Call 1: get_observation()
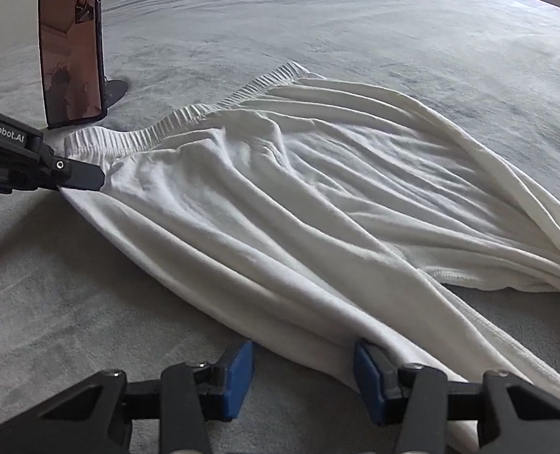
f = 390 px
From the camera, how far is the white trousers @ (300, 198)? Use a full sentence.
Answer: The camera depth at the white trousers @ (300, 198) is 22.0 centimeters.
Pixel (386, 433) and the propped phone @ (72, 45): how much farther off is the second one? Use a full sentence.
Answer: The depth gap between pixel (386, 433) and the farther propped phone @ (72, 45) is 19.7 centimeters.
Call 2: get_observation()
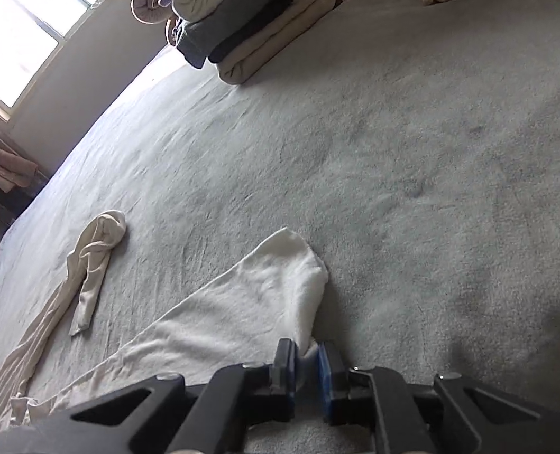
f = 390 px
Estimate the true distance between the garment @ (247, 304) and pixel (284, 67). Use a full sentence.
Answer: The distance of the garment @ (247, 304) from pixel (284, 67) is about 29.8 centimeters.
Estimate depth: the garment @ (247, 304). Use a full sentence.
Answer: From the viewpoint of this photo, the garment @ (247, 304) is 21.4 centimeters away.
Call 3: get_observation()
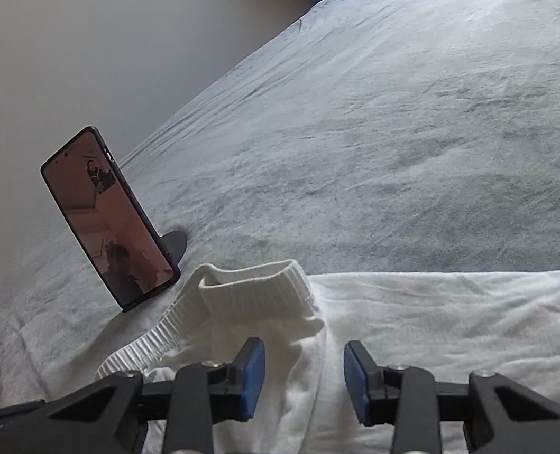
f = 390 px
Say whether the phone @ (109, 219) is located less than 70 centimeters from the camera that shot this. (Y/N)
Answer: Y
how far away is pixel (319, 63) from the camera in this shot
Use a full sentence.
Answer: The camera sees pixel (319, 63) at a depth of 69.0 centimeters.
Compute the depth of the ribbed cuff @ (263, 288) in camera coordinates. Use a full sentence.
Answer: The ribbed cuff @ (263, 288) lies at roughly 18.1 centimeters from the camera.
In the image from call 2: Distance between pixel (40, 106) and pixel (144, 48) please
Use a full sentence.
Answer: The vector from pixel (40, 106) to pixel (144, 48) has a length of 85.6 centimeters.
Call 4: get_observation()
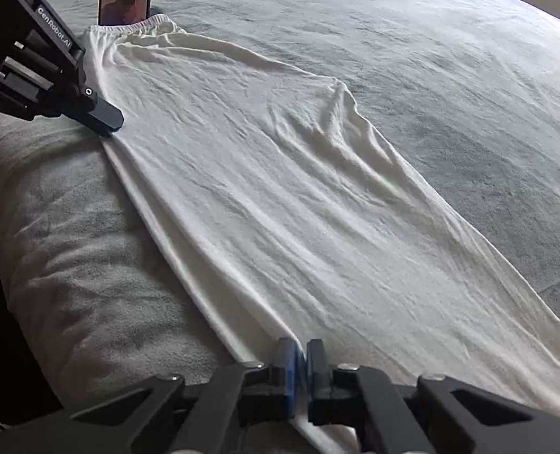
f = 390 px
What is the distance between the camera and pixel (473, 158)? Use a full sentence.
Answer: The range from the camera to pixel (473, 158) is 28.5 centimeters.
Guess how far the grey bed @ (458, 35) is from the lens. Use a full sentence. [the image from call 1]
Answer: By my estimate, the grey bed @ (458, 35) is 50.8 centimeters from the camera.
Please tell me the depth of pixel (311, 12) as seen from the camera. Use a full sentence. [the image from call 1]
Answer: Looking through the camera, pixel (311, 12) is about 59.8 centimeters away.
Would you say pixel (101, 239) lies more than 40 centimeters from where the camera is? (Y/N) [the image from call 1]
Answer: N
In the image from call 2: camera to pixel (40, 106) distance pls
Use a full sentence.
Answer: The estimated depth of pixel (40, 106) from the camera is 235.2 centimeters.
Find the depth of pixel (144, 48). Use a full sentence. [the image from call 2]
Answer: The distance from the camera to pixel (144, 48) is 238.0 centimeters.
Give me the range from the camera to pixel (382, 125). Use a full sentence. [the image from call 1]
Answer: By my estimate, pixel (382, 125) is 29.3 centimeters from the camera.
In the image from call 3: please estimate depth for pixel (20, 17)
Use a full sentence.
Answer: The camera's distance to pixel (20, 17) comes out to 118.7 centimeters.
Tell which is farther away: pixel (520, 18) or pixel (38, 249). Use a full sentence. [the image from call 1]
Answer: Of pixel (520, 18) and pixel (38, 249), the camera is farther from pixel (520, 18).
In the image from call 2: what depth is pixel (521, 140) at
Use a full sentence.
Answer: Seen from the camera, pixel (521, 140) lies at a depth of 15.3 centimeters.
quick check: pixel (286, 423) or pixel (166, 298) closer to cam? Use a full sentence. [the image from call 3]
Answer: Comparing how far pixel (286, 423) and pixel (166, 298) are from the camera, the nearer is pixel (286, 423).
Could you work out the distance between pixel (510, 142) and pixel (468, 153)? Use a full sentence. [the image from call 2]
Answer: The direct distance between pixel (510, 142) and pixel (468, 153) works out to 2.2 centimeters.
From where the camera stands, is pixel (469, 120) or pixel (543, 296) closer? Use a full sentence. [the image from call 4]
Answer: Weighing pixel (469, 120) against pixel (543, 296) for camera distance, the nearer is pixel (543, 296).
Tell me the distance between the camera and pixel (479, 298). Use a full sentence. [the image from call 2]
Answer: Pixel (479, 298) appears at a camera distance of 12.8 centimeters.
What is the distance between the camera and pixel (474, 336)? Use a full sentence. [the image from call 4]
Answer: The distance between the lens and pixel (474, 336) is 17.1 centimeters.
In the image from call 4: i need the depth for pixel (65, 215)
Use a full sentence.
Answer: Pixel (65, 215) appears at a camera distance of 21.4 centimeters.
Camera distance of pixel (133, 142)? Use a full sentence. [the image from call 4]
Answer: Pixel (133, 142) sits 25.8 centimeters from the camera.
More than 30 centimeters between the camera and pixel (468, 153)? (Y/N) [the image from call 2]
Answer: N
